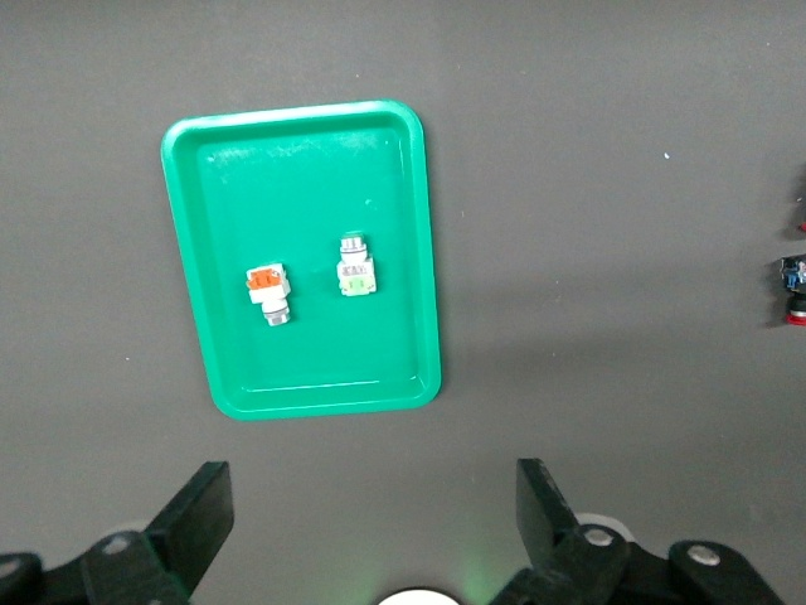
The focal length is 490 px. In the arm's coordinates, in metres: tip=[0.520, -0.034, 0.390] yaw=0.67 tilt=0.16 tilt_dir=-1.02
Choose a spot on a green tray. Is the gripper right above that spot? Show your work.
Green tray: at (270, 185)
Where the gripper would land: (403, 278)
Gap right in the image ≈ -0.140 m
Gap up in the image ≈ 0.103 m
Image right, in the arm's axes = (cos(yaw), sin(yaw)) = (cos(0.67), sin(0.67)) = (0.784, 0.621)
Image up, in the arm's axes = (-sin(yaw), cos(yaw)) = (-0.621, 0.784)
Move = gap right · image right + gap up · image up = -0.140 · (0.784, 0.621) + 0.103 · (-0.621, 0.784) = (-0.174, -0.006) m
New position = tip + move = (0.520, -0.034) + (-0.174, -0.006) = (0.346, -0.040) m
Distance to move = √((-0.174)² + (-0.006)²) = 0.174 m
Lined up (within 0.02 m)? 0.174 ≥ 0.02, so no
